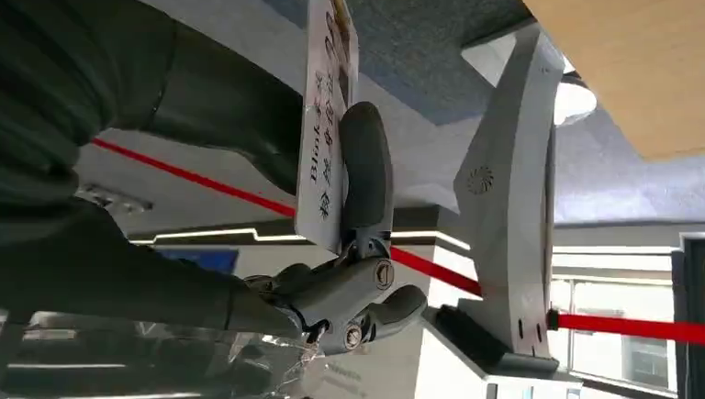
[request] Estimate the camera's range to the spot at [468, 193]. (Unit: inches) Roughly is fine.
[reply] Estimated at 49 inches.
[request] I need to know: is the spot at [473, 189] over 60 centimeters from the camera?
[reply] yes
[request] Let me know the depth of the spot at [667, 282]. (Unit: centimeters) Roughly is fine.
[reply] It's roughly 302 centimeters from the lens.
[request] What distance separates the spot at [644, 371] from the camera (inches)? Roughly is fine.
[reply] 115 inches from the camera.
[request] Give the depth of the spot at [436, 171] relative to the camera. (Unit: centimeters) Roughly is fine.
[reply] I'd say 265 centimeters.
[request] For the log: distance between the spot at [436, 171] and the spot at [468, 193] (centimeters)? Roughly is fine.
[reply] About 144 centimeters, straight-line.
